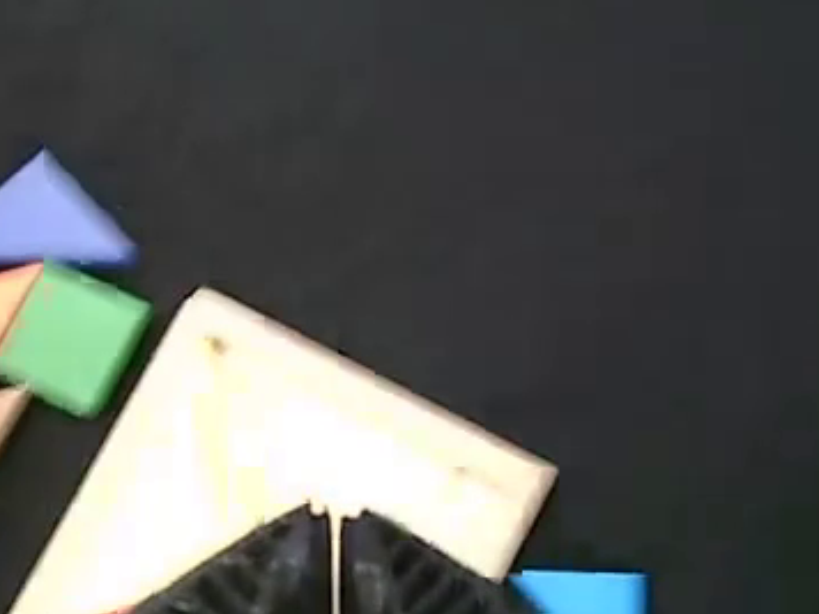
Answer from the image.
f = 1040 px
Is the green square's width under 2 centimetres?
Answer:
Nope.
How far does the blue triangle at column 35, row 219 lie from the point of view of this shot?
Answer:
32.4 centimetres.
